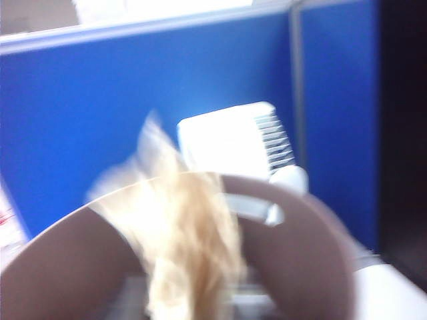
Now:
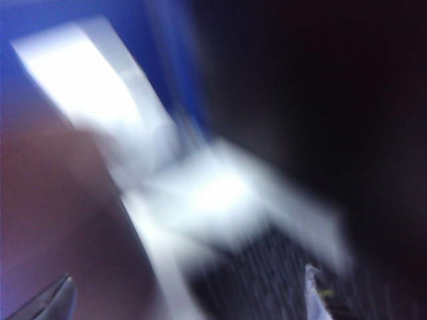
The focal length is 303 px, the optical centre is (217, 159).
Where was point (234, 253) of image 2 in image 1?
out of view
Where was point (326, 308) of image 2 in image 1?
on the gripper
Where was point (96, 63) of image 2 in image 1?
[246, 156]
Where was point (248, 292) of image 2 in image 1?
out of view
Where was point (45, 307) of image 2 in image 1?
on the gripper
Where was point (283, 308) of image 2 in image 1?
out of view
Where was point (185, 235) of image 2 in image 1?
out of view
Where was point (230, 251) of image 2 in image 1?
out of view
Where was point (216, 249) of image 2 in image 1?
out of view
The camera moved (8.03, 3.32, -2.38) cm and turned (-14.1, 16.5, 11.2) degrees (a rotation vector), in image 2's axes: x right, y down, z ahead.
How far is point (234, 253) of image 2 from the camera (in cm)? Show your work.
Match in image 1: out of view, so can't triangulate
Estimated depth ≈ 35.2 cm
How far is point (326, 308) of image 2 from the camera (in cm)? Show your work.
Match in image 1: it moves with the camera, so can't triangulate
Estimated depth ≈ 8.1 cm
